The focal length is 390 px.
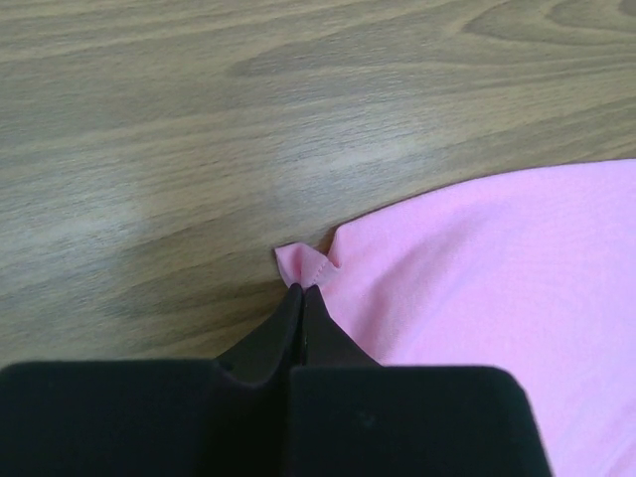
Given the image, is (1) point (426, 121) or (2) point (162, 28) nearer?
(2) point (162, 28)

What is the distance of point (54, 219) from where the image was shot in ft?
0.406

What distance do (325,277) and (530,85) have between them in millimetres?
129

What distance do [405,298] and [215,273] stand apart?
8.0 cm

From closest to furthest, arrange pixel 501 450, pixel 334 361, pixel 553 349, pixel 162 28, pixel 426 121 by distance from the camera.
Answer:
pixel 501 450, pixel 334 361, pixel 162 28, pixel 426 121, pixel 553 349

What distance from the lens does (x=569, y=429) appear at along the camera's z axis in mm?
220

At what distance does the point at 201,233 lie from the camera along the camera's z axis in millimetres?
140

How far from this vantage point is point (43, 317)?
0.127m

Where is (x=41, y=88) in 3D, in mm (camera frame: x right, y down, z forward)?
(-85, -47, 117)

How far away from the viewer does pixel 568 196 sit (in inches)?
7.62

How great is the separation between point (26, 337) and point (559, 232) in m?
0.230

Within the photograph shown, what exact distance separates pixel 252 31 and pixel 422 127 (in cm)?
7.6

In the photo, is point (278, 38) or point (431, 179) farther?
point (431, 179)

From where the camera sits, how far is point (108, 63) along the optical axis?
122 millimetres

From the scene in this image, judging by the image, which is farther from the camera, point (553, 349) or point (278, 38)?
point (553, 349)

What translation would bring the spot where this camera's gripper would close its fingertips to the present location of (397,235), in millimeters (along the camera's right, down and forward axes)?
(38, -20, 13)

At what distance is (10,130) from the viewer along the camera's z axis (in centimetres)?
11.6

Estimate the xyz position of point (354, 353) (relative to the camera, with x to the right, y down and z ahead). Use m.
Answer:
(0.007, 0.023, 0.084)

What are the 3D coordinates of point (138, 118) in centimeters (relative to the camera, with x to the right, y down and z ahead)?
(-6.0, -4.1, 12.7)

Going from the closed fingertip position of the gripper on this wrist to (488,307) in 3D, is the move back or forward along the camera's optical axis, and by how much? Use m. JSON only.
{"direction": "forward", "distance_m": 0.035}

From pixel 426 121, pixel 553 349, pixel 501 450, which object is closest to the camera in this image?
pixel 501 450

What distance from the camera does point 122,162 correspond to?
12.8 centimetres

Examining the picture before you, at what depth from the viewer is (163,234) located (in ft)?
0.444

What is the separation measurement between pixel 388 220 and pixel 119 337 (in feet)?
0.362

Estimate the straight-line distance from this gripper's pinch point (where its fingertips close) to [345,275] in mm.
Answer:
18

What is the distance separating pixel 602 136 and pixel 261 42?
0.176 meters

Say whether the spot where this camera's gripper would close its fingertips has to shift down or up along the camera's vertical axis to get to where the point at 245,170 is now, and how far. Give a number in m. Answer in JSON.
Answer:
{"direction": "up", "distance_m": 0.043}
